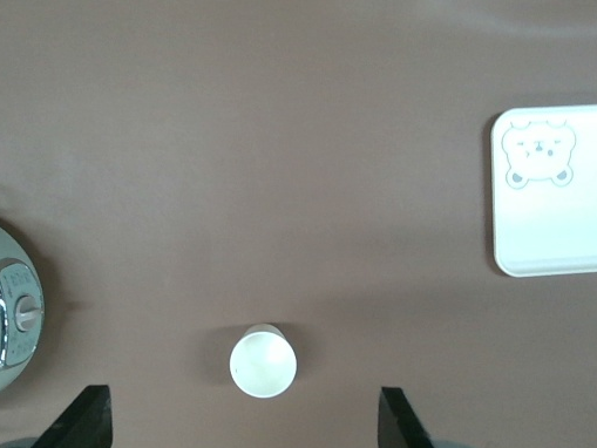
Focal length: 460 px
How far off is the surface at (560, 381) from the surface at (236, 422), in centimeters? About 45.1cm
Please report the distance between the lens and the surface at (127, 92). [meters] About 0.574m
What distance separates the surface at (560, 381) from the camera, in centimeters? About 64.0cm
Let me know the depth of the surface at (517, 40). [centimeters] About 62.3cm
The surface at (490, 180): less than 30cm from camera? No
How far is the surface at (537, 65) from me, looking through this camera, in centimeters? About 62.7cm
